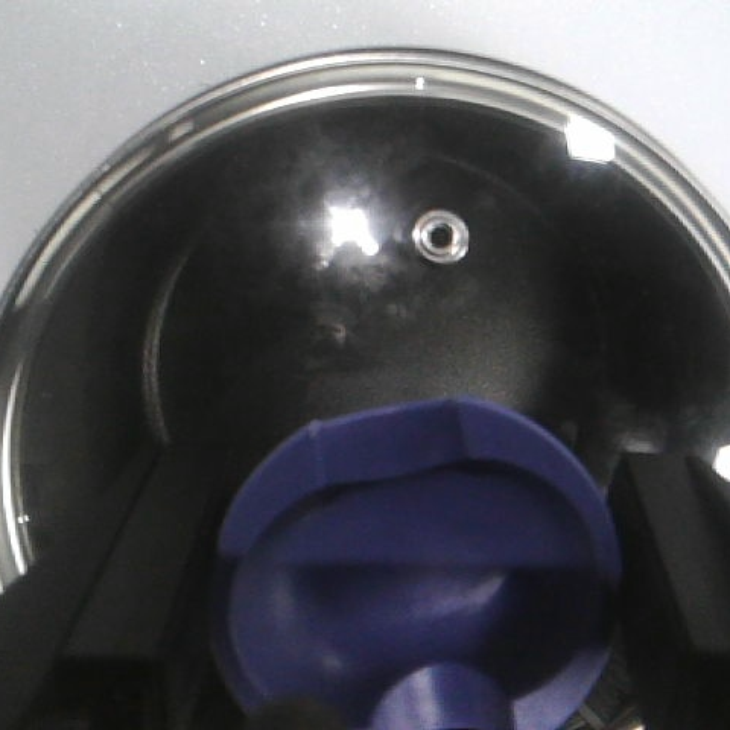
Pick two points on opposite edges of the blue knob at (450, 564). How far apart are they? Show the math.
Real span ≈ 5.2 cm
Edge pixels: (216, 564), (621, 564)
Span in pixels = 621 - 216 = 405 px
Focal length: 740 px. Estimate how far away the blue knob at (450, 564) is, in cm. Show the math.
Distance = focal length · real span / span in pixels = 740 · 5.2 / 405 = 9.5 cm
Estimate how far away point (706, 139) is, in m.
0.24
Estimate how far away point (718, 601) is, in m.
0.08
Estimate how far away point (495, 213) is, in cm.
23.9
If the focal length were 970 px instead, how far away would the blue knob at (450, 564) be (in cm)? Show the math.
Distance = focal length · real span / span in pixels = 970 · 5.2 / 405 = 12.5 cm
